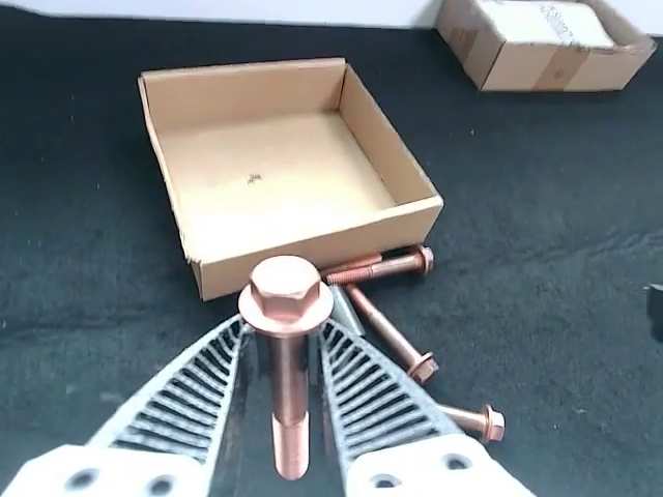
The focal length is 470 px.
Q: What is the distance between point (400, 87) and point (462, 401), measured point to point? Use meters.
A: ~0.297 meters
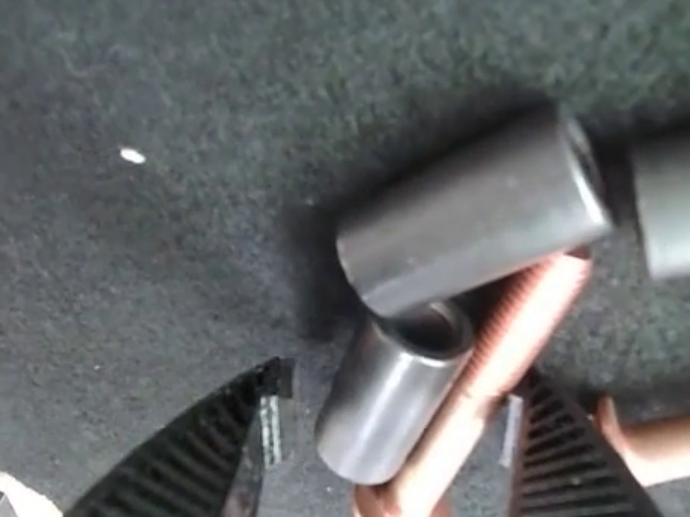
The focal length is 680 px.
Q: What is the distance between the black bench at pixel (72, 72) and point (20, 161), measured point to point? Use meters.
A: ~0.023 meters
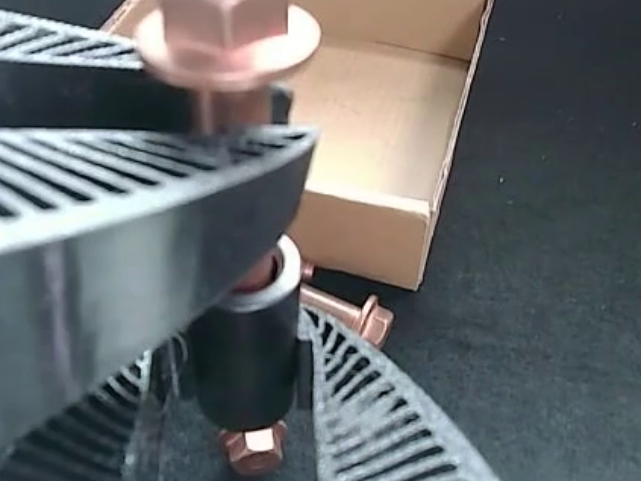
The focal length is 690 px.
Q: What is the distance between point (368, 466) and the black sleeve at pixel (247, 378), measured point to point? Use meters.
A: ~0.034 meters
